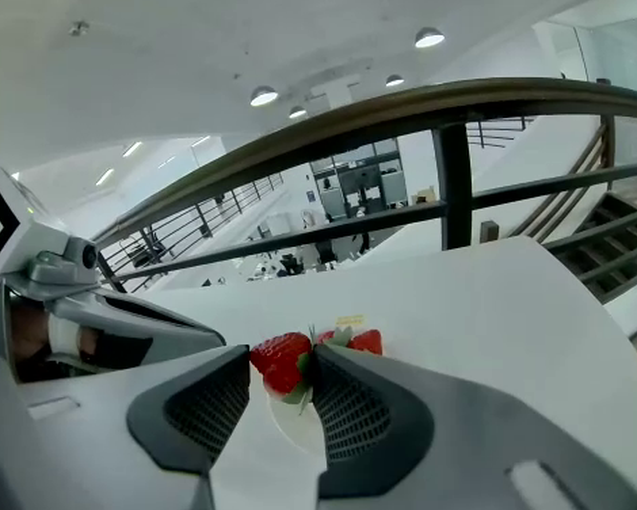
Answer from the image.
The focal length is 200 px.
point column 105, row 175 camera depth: 158 inches
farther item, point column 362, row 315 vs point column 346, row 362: point column 362, row 315
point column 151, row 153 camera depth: 172 inches
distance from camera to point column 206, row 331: 5 inches
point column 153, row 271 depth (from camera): 25 inches
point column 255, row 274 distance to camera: 227 inches
